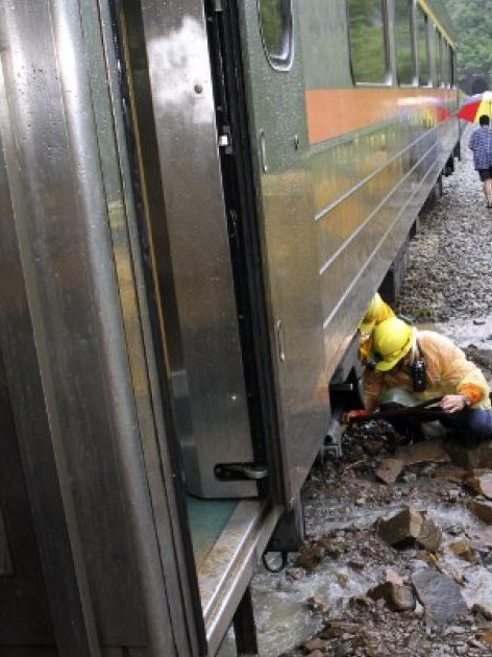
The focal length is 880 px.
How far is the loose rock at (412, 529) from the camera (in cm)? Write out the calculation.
Opposite edges: (375, 527), (441, 531)
Real span ≈ 31.4 cm
Apparent span = √((441 - 375)² + (531 - 527)²) = 66 px
Depth = focal length · real span / apparent span = 880 · 31.4 / 66 = 418.7 cm
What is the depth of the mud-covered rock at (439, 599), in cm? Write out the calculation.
Opposite edges: (426, 567), (451, 623)
Real span ≈ 25.4 cm
Apparent span = √((451 - 426)² + (623 - 567)²) = 61 px
Depth = focal length · real span / apparent span = 880 · 25.4 / 61 = 366.4 cm
